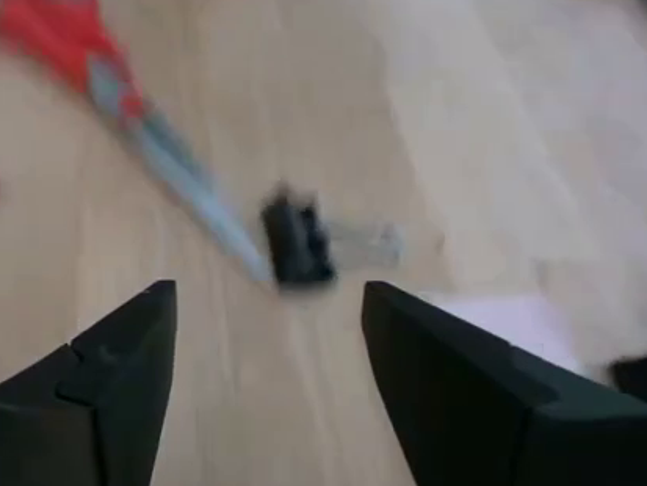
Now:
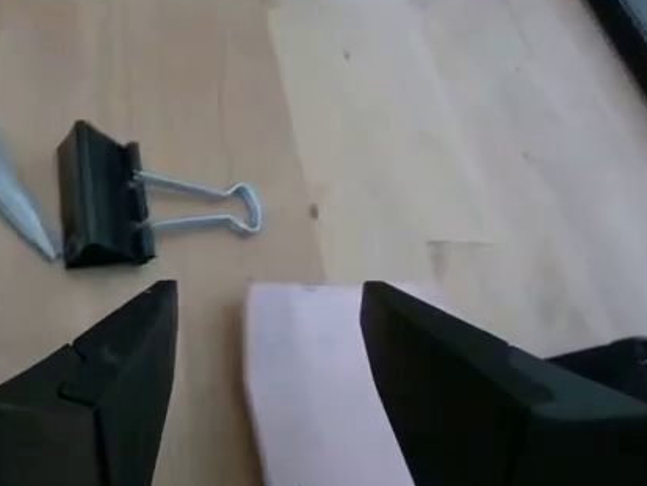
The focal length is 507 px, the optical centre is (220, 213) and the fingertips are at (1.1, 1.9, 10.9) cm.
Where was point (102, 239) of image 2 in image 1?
[300, 271]
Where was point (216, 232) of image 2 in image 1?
[376, 261]
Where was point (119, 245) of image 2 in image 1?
[311, 275]
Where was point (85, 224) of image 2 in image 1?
[287, 261]
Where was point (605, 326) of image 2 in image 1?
out of view
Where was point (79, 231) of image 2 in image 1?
[284, 266]
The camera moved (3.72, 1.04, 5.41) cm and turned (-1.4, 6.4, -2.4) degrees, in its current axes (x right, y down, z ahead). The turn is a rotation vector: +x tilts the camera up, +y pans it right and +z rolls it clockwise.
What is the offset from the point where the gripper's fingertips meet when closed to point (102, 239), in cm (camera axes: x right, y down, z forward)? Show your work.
Same point in image 1: (300, 271)
Lens distortion: small
With the camera's turn undone = (300, 271) rotated by (1.4, -6.4, 2.4) degrees = (240, 260)
Disparity in x = 240 - 102 = 138 px
Pixels from centre = 240 - 220 = 20 px
Depth = (focal length * move right - pixels from centre * move ahead) / disparity = (507 * 3.72 - 20 * 5.41) / 138 = (1886.04 - 108.2) / 138 = 1777.84 / 138 = 12.9 cm
Right of the camera = (x - centre x) * depth / focal length = (102 - 220) * 12.9 / 507 = -3.0 cm
Down from the camera = (y - centre y) * depth / focal length = (239 - 213) * 12.9 / 507 = 0.7 cm
Offset = (right, down, depth) - fingertips = (-3.0, 0.7, 12.9) - (1.1, 1.9, 10.9) = (-4.1, -1.2, 2.0) cm
Between the fingers? no
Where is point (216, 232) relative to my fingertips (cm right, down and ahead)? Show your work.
Same point in image 1: (376, 261)
Lens distortion: small
With the camera's turn undone = (376, 261) rotated by (1.4, -6.4, 2.4) degrees = (314, 253)
Disparity in x = 314 - 216 = 98 px
Pixels from centre = 314 - 220 = 94 px
Depth = (focal length * move right - pixels from centre * move ahead) / disparity = (507 * 3.72 - 94 * 5.41) / 98 = (1886.04 - 508.54) / 98 = 1377.5 / 98 = 14.1 cm
Right of the camera = (x - centre x) * depth / focal length = (216 - 220) * 14.1 / 507 = -0.1 cm
Down from the camera = (y - centre y) * depth / focal length = (232 - 213) * 14.1 / 507 = 0.5 cm
Offset = (right, down, depth) - fingertips = (-0.1, 0.5, 14.1) - (1.1, 1.9, 10.9) = (-1.2, -1.4, 3.2) cm
Between the fingers? no
